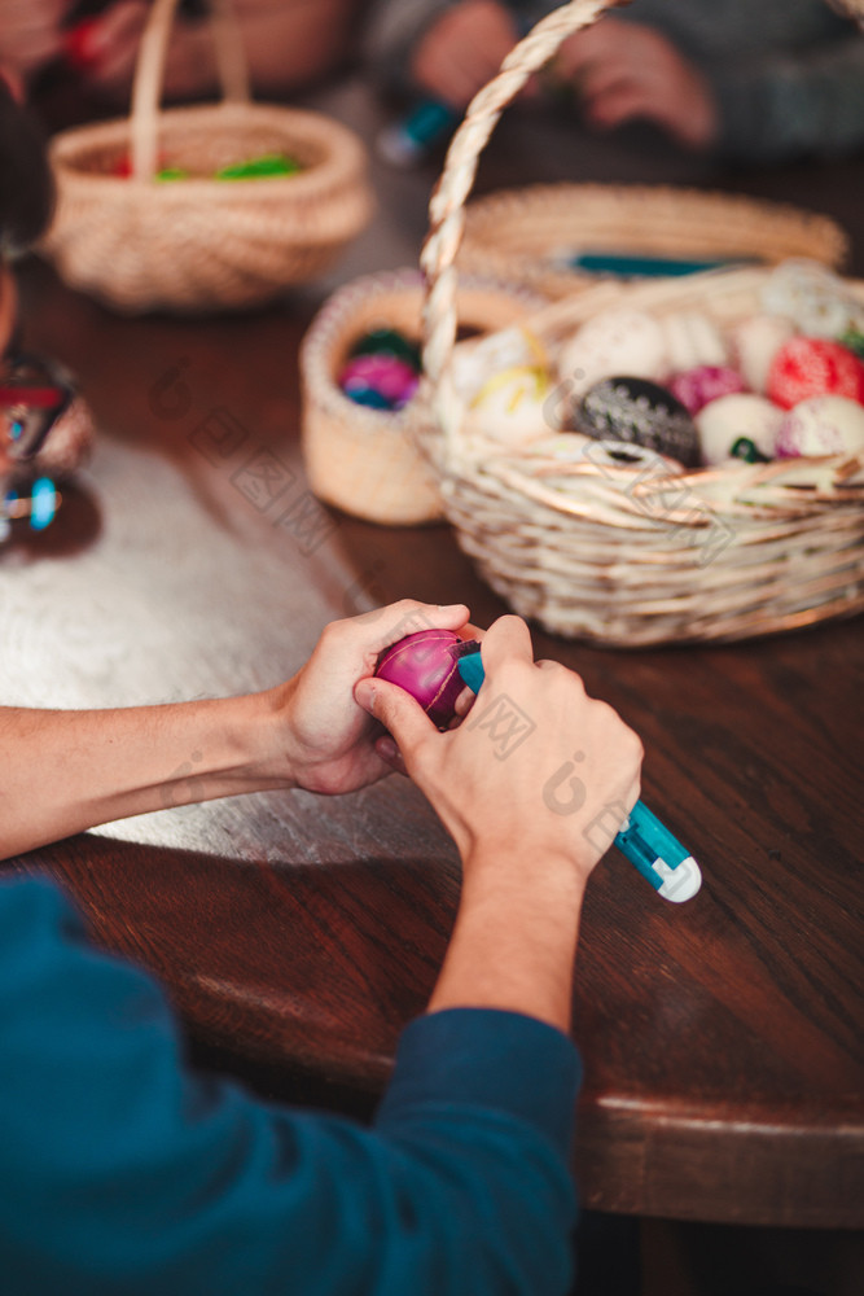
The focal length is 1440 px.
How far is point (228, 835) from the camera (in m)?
0.612
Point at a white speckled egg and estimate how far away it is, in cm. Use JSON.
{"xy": [613, 350], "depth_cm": 74.6}
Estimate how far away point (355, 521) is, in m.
0.815
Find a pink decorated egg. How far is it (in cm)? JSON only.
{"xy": [425, 671], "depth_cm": 57.1}
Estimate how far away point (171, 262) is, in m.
0.936
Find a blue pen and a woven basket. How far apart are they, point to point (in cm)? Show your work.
Blue pen: pixel (640, 821), depth ≈ 54.9 cm
Woven basket: pixel (634, 231), depth ≈ 114.5 cm
Gap in the image plane ≈ 40.5 cm
Depth gap = 114.5 − 54.9 = 59.6 cm
Distance = √(gap in the image plane² + depth gap²) = √(40.5² + 59.6²) = 72.1 cm
